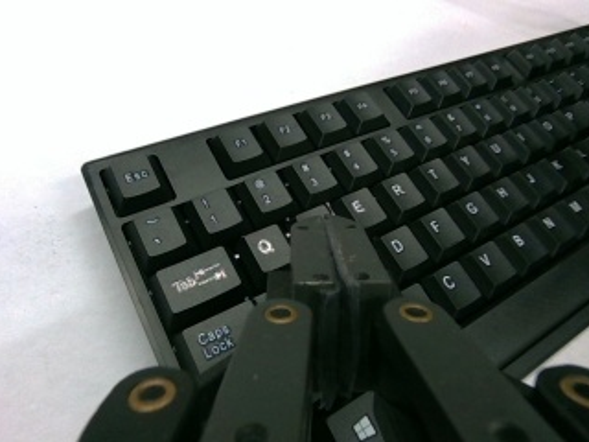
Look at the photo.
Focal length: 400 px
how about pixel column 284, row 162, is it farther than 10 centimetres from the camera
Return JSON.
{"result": true}
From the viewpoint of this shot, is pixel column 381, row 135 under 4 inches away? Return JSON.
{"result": false}
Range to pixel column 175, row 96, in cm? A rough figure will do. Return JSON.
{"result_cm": 18}
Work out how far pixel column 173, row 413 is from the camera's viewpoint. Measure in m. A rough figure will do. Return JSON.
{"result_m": 0.05}
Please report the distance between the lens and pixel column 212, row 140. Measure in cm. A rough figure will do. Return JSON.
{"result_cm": 14}
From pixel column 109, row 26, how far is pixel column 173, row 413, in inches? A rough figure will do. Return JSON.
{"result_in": 8}
